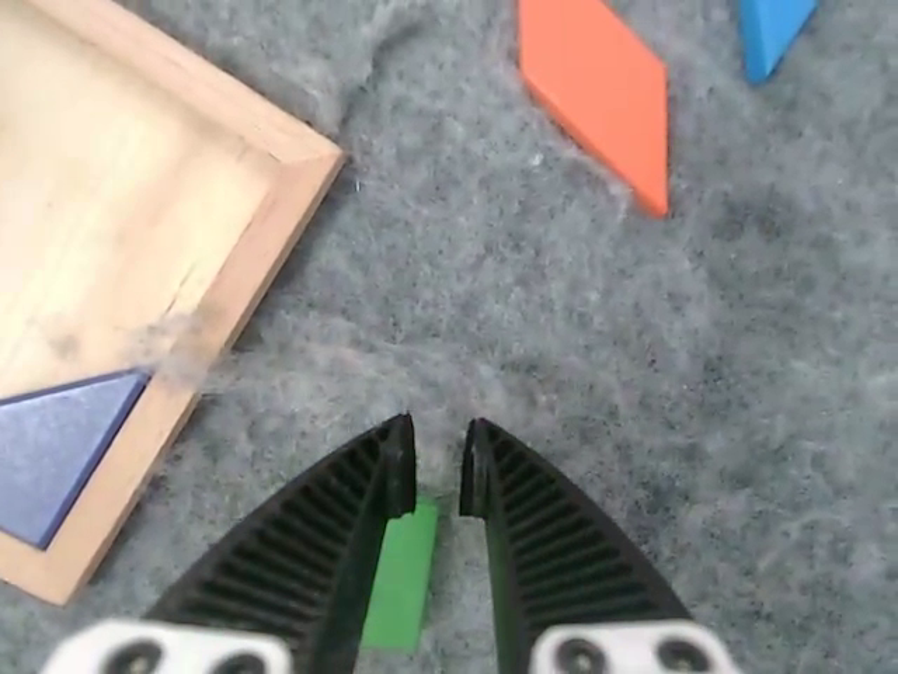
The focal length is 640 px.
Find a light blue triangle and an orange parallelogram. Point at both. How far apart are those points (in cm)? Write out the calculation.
Light blue triangle: pixel (772, 28), depth: about 15.8 cm
Orange parallelogram: pixel (597, 84), depth: about 15.3 cm
Gap across the image: about 4.7 cm
Depth gap = 15.8 - 15.3 = 0.5 cm
Total distance = sqrt(gap across the image^2 + depth gap^2) = sqrt(4.7^2 + 0.5^2) = 4.7 cm
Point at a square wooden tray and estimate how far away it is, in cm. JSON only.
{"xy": [281, 197], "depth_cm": 14.6}
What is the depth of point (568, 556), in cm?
9.4
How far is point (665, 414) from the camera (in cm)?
16.4
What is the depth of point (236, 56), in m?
0.15
